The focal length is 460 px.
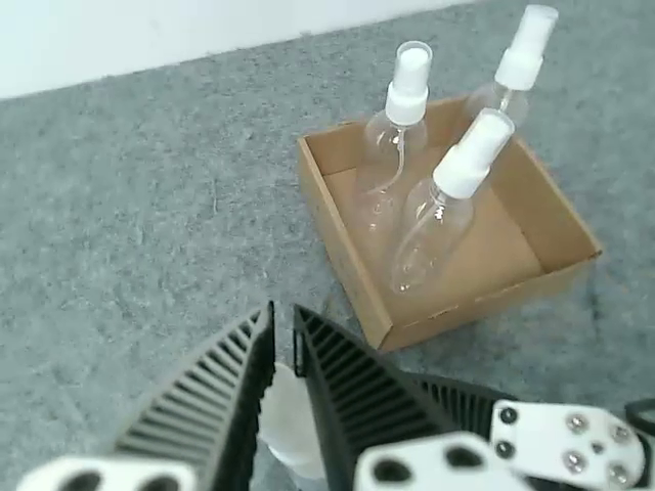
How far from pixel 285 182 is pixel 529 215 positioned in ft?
0.656

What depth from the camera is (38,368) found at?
31.9 cm

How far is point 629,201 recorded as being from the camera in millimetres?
390

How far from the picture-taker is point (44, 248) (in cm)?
36.4

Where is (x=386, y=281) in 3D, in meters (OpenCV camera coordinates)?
(0.046, 0.026, 0.357)

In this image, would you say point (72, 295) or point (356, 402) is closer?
point (356, 402)

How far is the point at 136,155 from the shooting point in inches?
15.89

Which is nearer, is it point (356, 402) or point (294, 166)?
point (356, 402)

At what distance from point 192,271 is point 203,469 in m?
0.292

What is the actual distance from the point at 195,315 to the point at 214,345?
244 mm

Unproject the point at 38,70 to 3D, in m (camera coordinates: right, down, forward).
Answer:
(-0.270, -0.167, 0.434)

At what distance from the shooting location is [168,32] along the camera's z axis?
444 millimetres

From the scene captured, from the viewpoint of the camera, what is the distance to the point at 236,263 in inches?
14.08

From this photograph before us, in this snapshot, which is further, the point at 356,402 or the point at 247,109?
the point at 247,109

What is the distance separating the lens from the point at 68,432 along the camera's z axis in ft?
0.992

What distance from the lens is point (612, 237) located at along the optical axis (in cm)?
37.4

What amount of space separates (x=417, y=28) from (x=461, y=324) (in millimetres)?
323

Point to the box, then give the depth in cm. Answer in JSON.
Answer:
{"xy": [348, 266], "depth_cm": 31.4}
